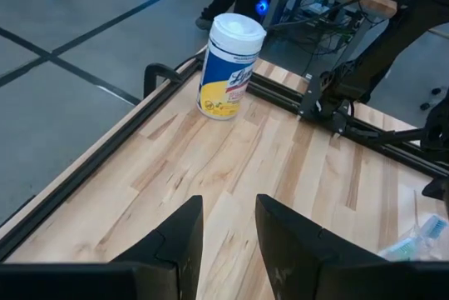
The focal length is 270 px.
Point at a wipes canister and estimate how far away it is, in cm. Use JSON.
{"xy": [237, 33], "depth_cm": 50.9}
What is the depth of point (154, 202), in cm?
49.1
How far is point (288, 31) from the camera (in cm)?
263.7
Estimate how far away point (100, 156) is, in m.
0.518
